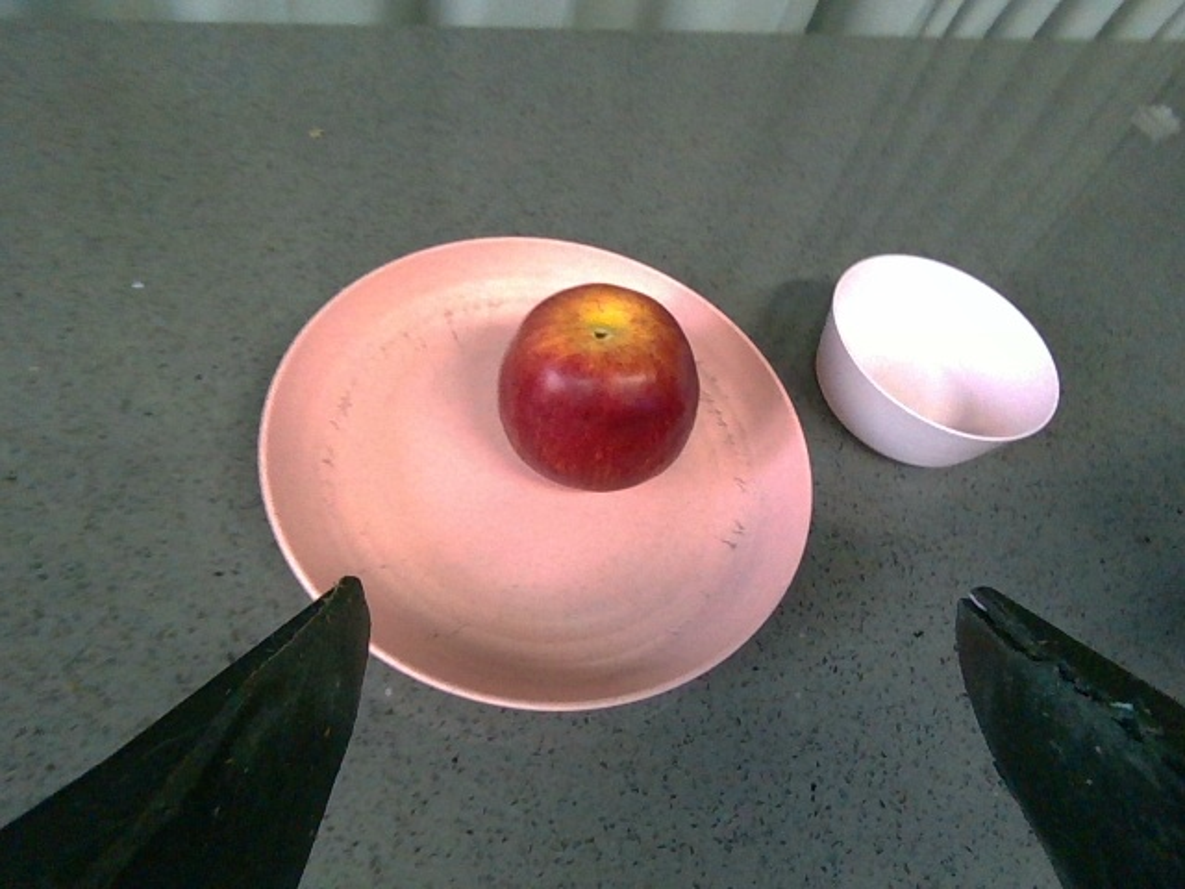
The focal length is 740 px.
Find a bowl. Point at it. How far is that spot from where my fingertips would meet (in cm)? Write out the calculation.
Where the fingertips would meet: pixel (656, 610), depth ≈ 10.2 cm
Bowl: pixel (935, 371), depth ≈ 40.4 cm
Forward = object depth - fingertip depth = 40.4 - 10.2 = 30.2 cm
Right of the fingertips ≈ 18.0 cm
Down from the fingertips ≈ -6.7 cm
Straight-line distance = sqrt(forward^2 + right^2 + down^2) = sqrt(30.2^2 + 18.0^2 + (-6.7)^2) = 35.8 cm
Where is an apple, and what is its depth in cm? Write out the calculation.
Pixel: (598, 378)
Edge pixels: (598, 284), (598, 489)
Span in the image = 489 - 284 = 205 px
Real span ≈ 7.9 cm
Distance = focal length * real span / span in the image = 740 * 7.9 / 205 = 28.5 cm
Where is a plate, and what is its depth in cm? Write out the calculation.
Pixel: (532, 593)
Edge pixels: (261, 474), (810, 474)
Span in the image = 810 - 261 = 549 px
Real span ≈ 21.6 cm
Distance = focal length * real span / span in the image = 740 * 21.6 / 549 = 29.1 cm
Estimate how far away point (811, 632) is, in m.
0.30
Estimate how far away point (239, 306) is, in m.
0.34
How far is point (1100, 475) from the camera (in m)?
0.39
